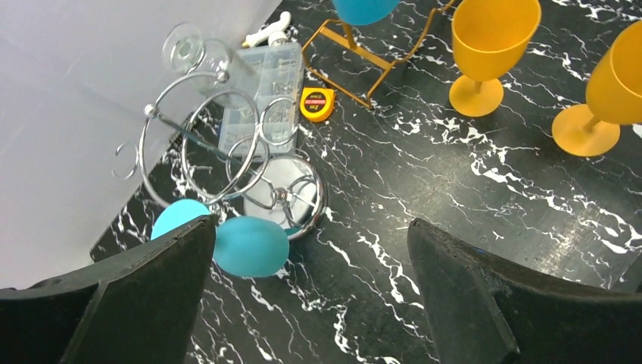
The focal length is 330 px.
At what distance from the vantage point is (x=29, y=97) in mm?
451

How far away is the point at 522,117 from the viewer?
468 millimetres

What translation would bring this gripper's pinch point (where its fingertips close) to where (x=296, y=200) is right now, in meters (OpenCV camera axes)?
(-0.028, 0.007, 0.386)

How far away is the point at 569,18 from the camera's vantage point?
478mm

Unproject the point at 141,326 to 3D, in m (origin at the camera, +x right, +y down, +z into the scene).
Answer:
(-0.047, 0.038, 0.088)

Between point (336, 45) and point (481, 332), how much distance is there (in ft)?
1.941

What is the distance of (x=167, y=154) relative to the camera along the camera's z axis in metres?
0.668

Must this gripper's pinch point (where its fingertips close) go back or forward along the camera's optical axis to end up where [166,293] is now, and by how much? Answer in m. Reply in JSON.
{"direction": "back", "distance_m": 0.047}

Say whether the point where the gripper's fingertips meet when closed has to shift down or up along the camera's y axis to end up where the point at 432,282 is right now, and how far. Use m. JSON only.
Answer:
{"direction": "down", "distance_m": 0.018}

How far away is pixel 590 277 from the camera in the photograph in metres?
0.400

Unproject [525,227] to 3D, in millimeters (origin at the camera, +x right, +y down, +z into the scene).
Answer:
(283, 56, 435)

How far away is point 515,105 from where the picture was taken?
1.558 ft

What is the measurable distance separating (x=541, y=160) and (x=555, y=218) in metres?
0.080

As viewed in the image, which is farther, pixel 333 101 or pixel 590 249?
pixel 333 101

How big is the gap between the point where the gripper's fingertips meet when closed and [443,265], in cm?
6.1

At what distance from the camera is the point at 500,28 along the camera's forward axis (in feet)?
1.270

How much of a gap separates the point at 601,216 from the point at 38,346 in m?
0.545

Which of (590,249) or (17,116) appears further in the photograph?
(17,116)

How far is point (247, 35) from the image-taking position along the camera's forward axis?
0.658 metres

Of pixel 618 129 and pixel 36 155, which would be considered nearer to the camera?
pixel 618 129

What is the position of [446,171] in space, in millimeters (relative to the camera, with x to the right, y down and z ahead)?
(195, -21, 485)

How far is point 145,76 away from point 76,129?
0.452 ft

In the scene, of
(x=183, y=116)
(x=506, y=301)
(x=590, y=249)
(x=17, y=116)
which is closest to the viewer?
(x=506, y=301)

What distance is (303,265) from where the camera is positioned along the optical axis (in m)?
0.522

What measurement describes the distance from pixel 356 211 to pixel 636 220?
0.350 metres

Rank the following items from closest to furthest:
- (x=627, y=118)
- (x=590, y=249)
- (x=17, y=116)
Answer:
(x=627, y=118) → (x=590, y=249) → (x=17, y=116)

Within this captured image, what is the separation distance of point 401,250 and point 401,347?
0.434ft
